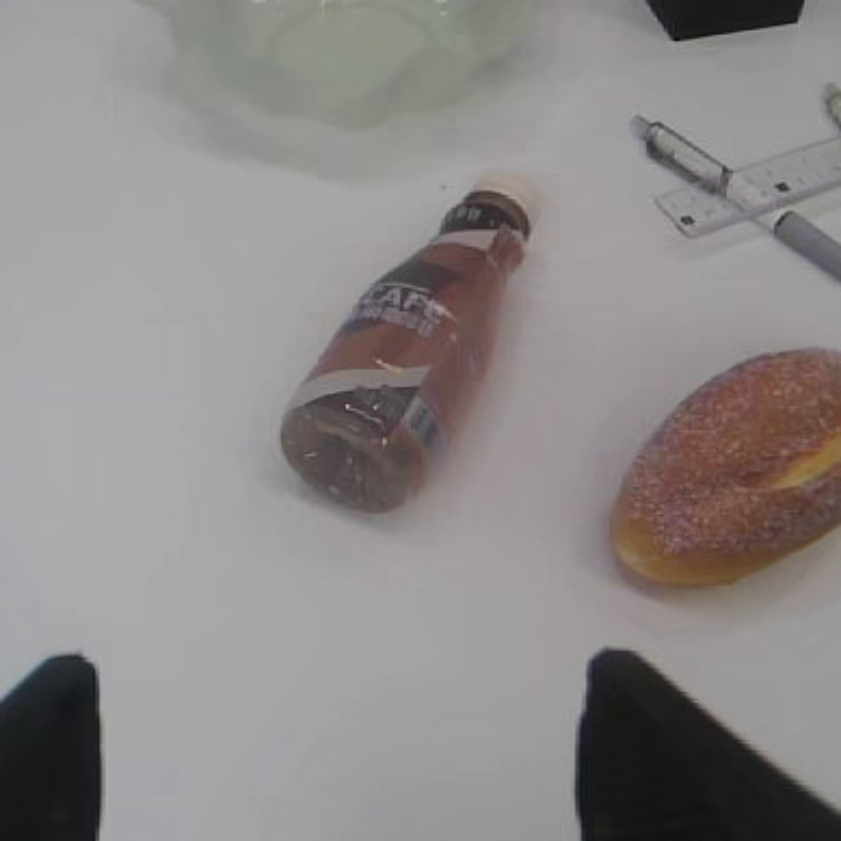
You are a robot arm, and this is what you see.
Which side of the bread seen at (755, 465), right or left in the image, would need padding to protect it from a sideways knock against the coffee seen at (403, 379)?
left

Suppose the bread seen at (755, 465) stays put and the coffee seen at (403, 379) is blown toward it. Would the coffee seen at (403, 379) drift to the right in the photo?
yes

